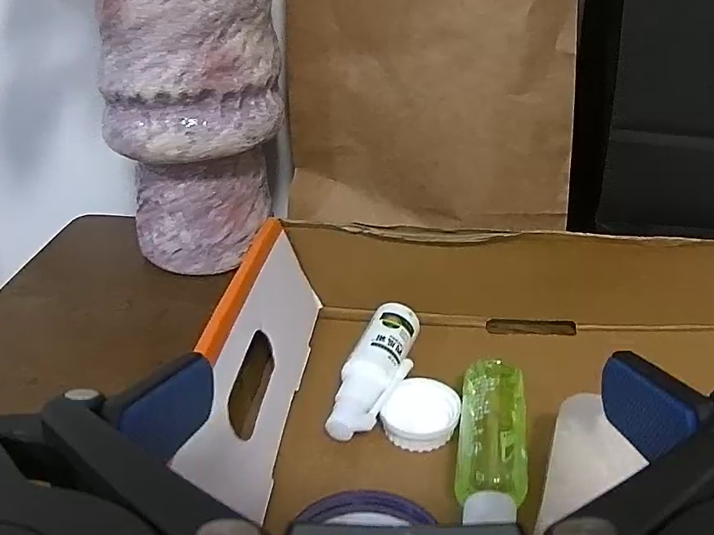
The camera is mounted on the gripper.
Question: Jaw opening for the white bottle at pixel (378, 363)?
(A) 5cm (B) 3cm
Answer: (B)

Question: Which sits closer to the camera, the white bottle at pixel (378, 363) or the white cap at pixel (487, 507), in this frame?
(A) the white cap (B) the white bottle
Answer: (A)

